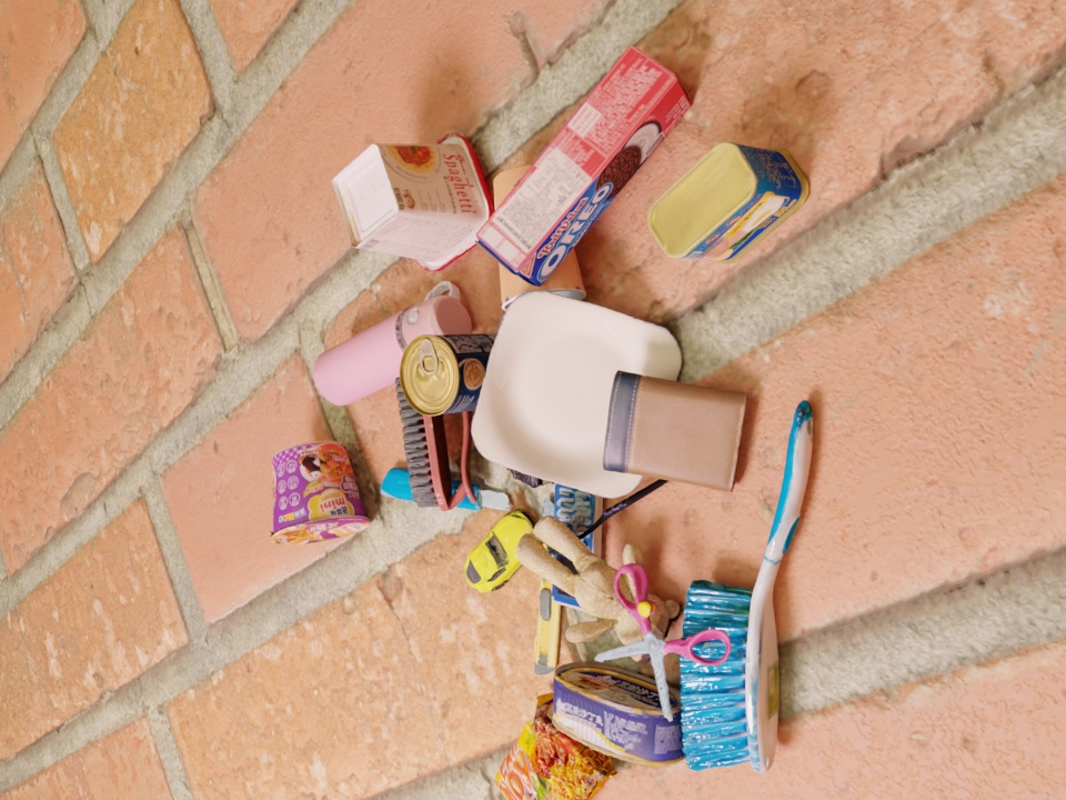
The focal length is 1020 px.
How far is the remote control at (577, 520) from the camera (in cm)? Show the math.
Opposite edges: (576, 489), (576, 608)
Real span across the line of sight ≈ 11.2 cm
Apparent span = 608 − 489 = 119 px
Distance from the camera = focal length × real span / apparent span = 1020 × 11.2 / 119 = 96.0 cm
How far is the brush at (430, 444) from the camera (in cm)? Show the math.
Opposite edges: (399, 379), (417, 504)
Real span across the line of sight ≈ 12.8 cm
Apparent span = √((417 − 399)² + (504 − 379)²) = 126 px
Distance from the camera = focal length × real span / apparent span = 1020 × 12.8 / 126 = 103.6 cm
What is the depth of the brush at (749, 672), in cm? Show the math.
Opposite edges: (803, 399), (759, 771)
Real span across the line of sight ≈ 30.9 cm
Apparent span = √((803 − 759)² + (771 − 399)²) = 375 px
Distance from the camera = focal length × real span / apparent span = 1020 × 30.9 / 375 = 84.0 cm
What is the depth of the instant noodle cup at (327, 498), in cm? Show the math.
Opposite edges: (321, 442), (321, 541)
Real span across the line of sight ≈ 11.3 cm
Apparent span = 541 − 442 = 99 px
Distance from the camera = focal length × real span / apparent span = 1020 × 11.3 / 99 = 116.4 cm
